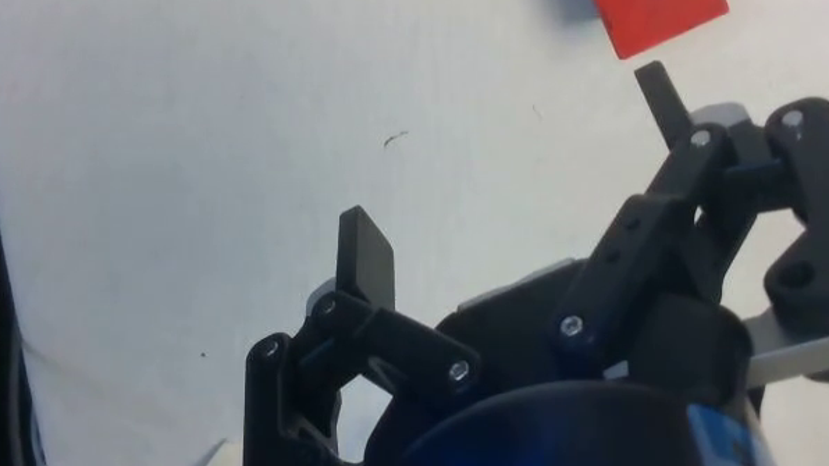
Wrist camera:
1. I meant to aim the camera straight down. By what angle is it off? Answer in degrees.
36
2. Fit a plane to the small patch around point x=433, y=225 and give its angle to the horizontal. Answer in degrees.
0
